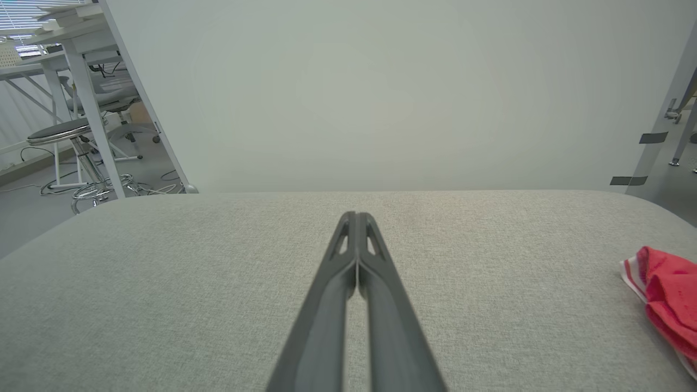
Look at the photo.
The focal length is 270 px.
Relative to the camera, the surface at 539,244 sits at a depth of 30.1 centimeters.
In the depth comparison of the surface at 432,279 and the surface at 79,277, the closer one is the surface at 432,279.
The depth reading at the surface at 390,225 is 35.9 centimeters.
